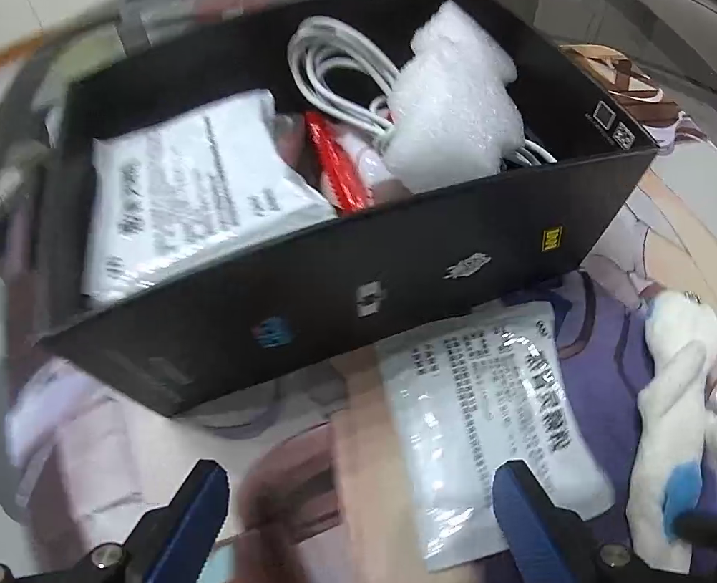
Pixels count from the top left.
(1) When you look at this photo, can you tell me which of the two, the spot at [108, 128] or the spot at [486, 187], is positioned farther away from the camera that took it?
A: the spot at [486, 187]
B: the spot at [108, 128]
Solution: B
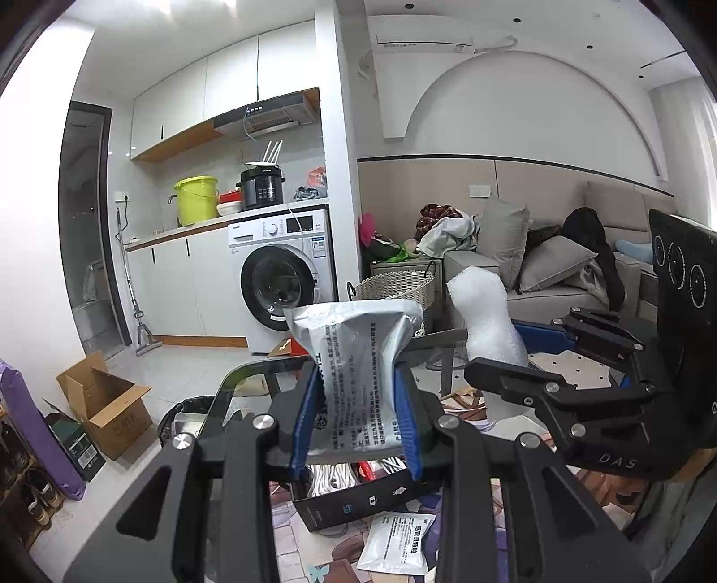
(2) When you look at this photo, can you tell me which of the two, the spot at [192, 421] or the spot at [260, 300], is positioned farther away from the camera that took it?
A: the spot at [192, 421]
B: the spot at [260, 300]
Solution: B
